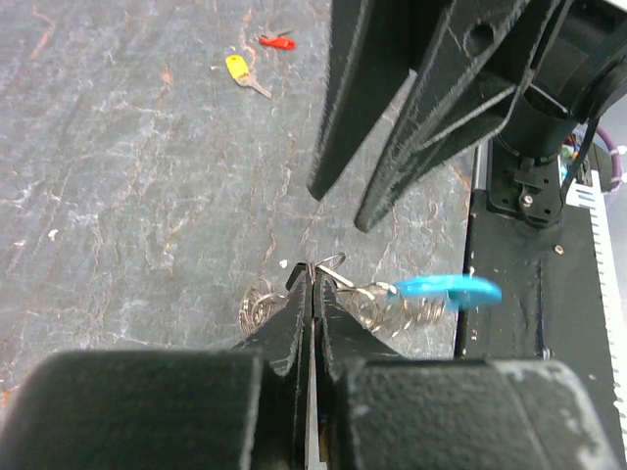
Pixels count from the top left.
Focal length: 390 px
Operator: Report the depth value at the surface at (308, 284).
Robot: 5.5 in
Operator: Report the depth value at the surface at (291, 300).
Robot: 4.7 in
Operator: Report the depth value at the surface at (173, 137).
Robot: 15.8 in
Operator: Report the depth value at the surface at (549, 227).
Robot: 14.1 in
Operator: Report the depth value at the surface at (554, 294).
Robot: 12.7 in
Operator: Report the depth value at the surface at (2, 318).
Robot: 11.4 in
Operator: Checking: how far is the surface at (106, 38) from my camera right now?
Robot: 19.3 in
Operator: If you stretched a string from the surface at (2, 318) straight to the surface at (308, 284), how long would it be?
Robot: 11.2 in
